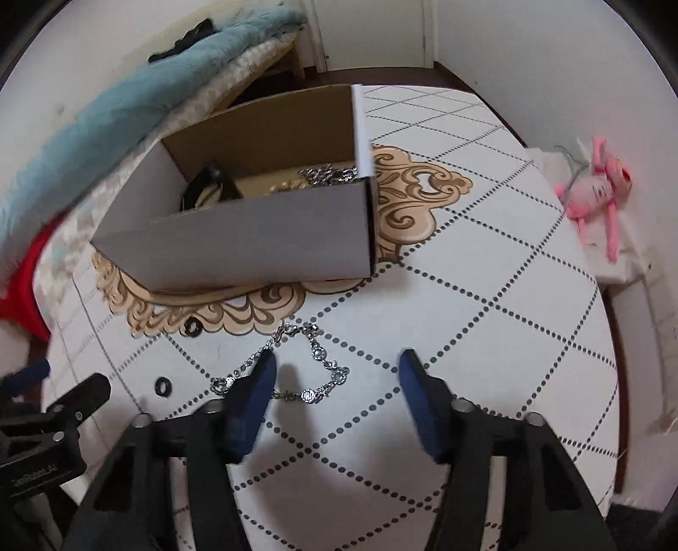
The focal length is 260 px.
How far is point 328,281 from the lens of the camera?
6.02 inches

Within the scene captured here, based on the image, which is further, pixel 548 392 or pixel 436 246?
pixel 436 246

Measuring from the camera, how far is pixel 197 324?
151mm

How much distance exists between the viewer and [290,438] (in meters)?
0.114

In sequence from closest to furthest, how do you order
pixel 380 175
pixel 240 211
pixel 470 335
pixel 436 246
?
pixel 240 211 → pixel 470 335 → pixel 436 246 → pixel 380 175

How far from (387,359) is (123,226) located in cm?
19.8

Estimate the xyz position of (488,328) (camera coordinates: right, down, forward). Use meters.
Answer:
(0.083, 0.022, 0.125)

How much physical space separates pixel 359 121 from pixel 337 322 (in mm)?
106

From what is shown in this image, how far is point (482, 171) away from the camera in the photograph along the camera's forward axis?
0.181 m

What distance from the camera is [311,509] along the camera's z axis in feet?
0.311

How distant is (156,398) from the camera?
13.1cm

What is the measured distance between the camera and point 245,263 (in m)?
0.137

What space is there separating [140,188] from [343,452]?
0.228 m

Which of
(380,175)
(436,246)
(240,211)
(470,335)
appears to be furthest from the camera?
(380,175)

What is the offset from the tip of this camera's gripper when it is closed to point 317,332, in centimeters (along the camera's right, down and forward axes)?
(-1.2, -1.2, 1.0)

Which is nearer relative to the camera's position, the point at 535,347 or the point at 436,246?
the point at 535,347

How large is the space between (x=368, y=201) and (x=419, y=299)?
0.067 m

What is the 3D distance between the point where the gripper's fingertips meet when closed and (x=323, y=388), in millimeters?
17

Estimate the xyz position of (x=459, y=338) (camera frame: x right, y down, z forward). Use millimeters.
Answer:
(65, 27, 126)

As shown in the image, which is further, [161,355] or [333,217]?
[161,355]

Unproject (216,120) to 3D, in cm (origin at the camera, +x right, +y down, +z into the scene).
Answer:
(-9.6, -13.3, 16.0)

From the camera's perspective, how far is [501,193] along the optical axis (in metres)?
0.168

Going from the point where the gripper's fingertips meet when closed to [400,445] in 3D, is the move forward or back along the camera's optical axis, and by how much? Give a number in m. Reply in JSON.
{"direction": "back", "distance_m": 0.023}

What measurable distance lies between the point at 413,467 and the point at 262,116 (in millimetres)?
244

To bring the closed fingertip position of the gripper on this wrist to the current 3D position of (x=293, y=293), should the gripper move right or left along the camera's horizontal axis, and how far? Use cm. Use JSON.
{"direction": "left", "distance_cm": 2.7}

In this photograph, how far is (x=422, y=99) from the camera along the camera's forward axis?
258 mm

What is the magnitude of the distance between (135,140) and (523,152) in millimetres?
611
